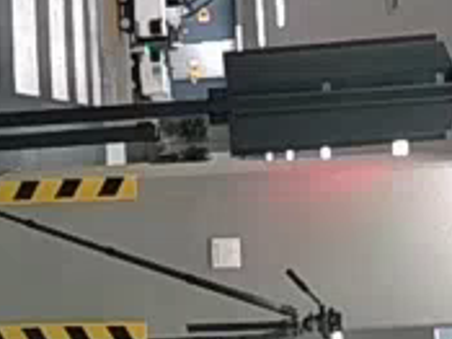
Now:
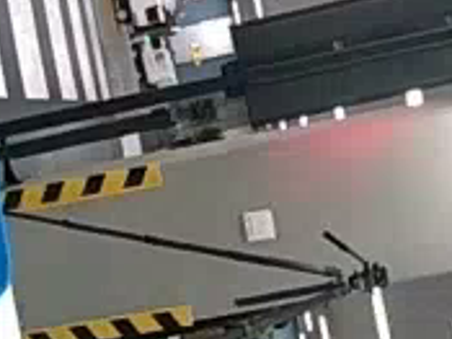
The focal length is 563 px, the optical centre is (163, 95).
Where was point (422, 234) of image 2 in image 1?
[386, 284]
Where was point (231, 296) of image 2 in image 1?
[185, 320]
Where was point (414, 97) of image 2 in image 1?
[400, 147]
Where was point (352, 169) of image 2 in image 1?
[326, 210]
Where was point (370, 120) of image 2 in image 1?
[354, 163]
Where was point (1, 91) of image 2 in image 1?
out of view
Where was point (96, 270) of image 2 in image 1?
[58, 274]
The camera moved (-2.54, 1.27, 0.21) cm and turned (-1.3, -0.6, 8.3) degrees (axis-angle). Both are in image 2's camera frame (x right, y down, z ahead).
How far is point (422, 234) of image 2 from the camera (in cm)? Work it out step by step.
Same point in image 1: (386, 284)
Lens distortion: small
Corrected for the turn = (386, 284) rotated by (1.3, 0.6, -8.3) degrees = (415, 236)
Shift in x = 415 - 422 = -7 px, too small to triangulate
Depth by eye ~ 238.9 cm
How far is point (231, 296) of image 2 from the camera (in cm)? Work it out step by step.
Same point in image 1: (185, 320)
Lens distortion: small
Corrected for the turn = (185, 320) rotated by (1.3, 0.6, -8.3) degrees = (222, 300)
Shift in x = 222 - 231 = -9 px, too small to triangulate
Depth by eye ~ 244.1 cm
